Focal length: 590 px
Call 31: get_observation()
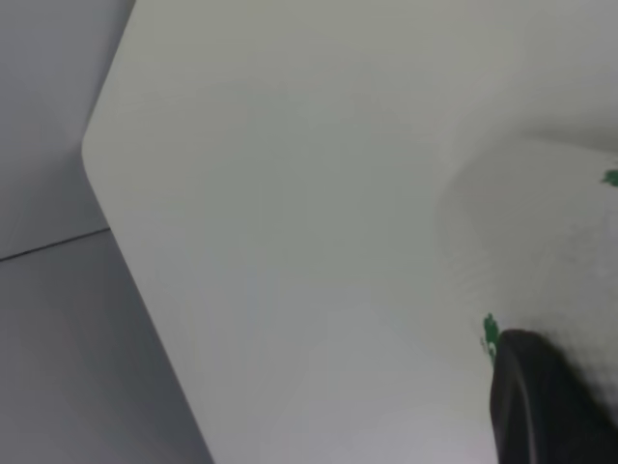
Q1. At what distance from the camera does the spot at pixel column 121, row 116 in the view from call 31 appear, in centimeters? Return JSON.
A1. {"estimate_cm": 46.2}

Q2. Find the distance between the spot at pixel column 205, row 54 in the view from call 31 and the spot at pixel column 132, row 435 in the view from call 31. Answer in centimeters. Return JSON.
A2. {"estimate_cm": 40.8}

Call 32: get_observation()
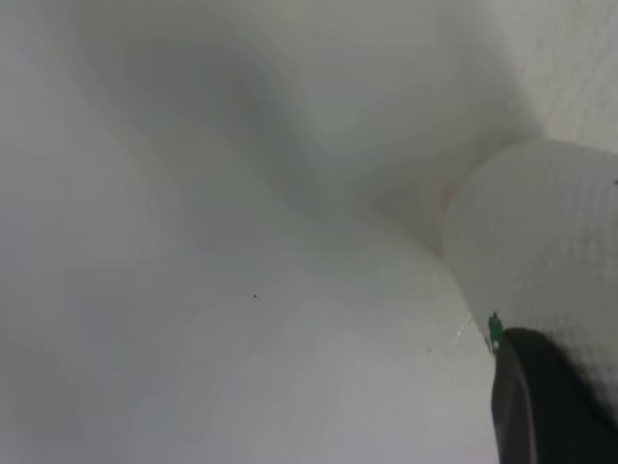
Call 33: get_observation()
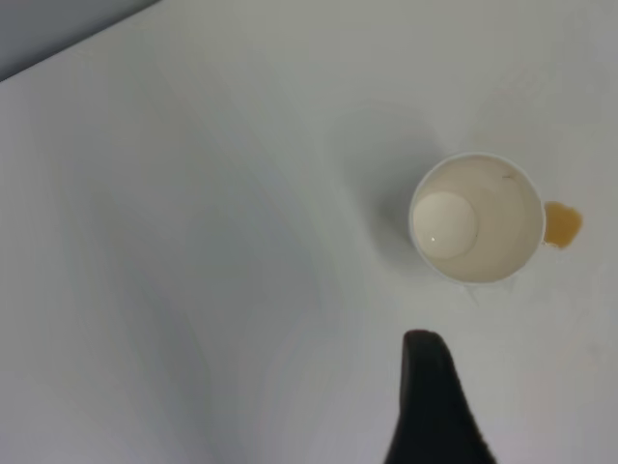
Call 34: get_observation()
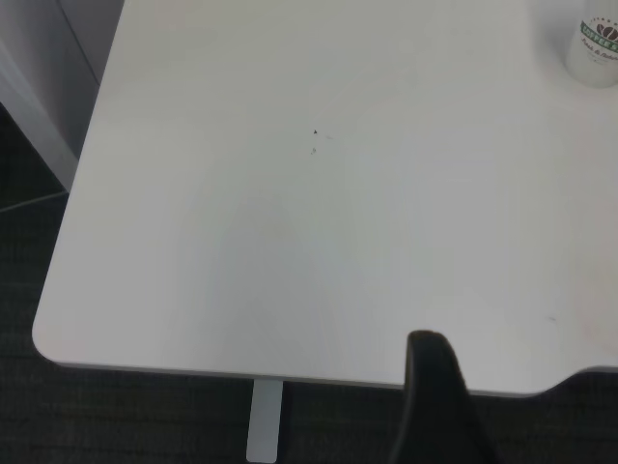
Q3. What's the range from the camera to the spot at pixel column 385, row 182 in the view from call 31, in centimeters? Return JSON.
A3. {"estimate_cm": 27.9}

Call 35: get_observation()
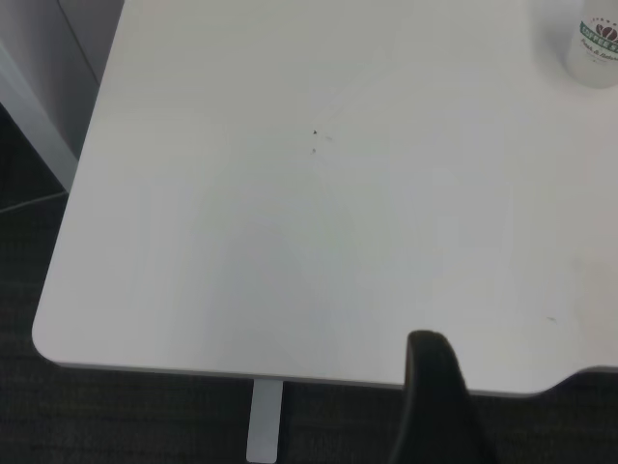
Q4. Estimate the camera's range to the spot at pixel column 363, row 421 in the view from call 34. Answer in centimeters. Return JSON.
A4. {"estimate_cm": 119.1}

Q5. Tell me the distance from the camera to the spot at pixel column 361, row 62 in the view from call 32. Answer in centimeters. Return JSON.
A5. {"estimate_cm": 21.5}

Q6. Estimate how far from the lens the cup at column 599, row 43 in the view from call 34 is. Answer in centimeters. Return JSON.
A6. {"estimate_cm": 55.1}

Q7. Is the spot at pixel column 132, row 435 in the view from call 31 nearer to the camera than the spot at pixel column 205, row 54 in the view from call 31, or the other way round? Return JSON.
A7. {"estimate": "spot at pixel column 205, row 54 in the view from call 31"}

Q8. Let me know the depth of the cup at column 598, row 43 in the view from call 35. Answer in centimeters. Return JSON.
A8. {"estimate_cm": 55.2}

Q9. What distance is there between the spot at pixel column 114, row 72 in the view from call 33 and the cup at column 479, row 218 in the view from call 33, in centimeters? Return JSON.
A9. {"estimate_cm": 34.6}

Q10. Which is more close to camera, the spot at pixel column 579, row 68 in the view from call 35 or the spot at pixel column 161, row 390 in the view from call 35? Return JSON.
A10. {"estimate": "spot at pixel column 579, row 68 in the view from call 35"}

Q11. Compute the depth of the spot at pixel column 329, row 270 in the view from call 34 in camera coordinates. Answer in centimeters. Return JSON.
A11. {"estimate_cm": 50.9}

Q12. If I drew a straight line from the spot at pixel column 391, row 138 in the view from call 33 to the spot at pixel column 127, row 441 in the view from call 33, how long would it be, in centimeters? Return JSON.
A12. {"estimate_cm": 35.5}

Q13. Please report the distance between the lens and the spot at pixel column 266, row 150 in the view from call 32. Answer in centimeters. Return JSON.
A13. {"estimate_cm": 21.8}

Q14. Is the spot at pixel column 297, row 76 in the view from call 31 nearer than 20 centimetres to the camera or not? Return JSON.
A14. {"estimate": false}

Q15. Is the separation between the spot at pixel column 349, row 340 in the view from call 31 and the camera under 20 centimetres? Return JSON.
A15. {"estimate": false}

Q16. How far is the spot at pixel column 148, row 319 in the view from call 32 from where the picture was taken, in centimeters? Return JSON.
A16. {"estimate_cm": 22.6}

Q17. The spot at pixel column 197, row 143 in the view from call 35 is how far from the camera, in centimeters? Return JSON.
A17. {"estimate_cm": 57.0}

